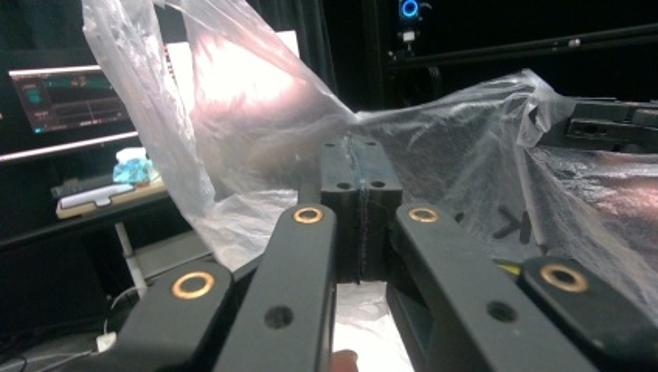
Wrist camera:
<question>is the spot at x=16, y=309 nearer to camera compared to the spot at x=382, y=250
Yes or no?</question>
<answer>no</answer>
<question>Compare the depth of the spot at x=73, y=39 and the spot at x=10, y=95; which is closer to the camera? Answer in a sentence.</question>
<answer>Between the spot at x=73, y=39 and the spot at x=10, y=95, the one that comes first in depth is the spot at x=10, y=95.</answer>
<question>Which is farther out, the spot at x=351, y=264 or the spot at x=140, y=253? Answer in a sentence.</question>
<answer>In terms of distance to the camera, between the spot at x=351, y=264 and the spot at x=140, y=253 the larger belongs to the spot at x=140, y=253.</answer>
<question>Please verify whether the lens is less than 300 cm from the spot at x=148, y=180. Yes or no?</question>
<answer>yes</answer>
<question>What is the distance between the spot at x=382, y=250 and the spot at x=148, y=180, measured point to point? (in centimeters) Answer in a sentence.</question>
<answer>The segment joining the spot at x=382, y=250 and the spot at x=148, y=180 has a length of 125.6 cm.</answer>
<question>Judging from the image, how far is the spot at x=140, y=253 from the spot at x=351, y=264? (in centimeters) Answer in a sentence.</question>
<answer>The distance separating the spot at x=140, y=253 and the spot at x=351, y=264 is roughly 168.3 cm.</answer>
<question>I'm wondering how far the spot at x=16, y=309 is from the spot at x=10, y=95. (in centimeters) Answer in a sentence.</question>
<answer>The distance of the spot at x=10, y=95 from the spot at x=16, y=309 is about 88.6 cm.</answer>
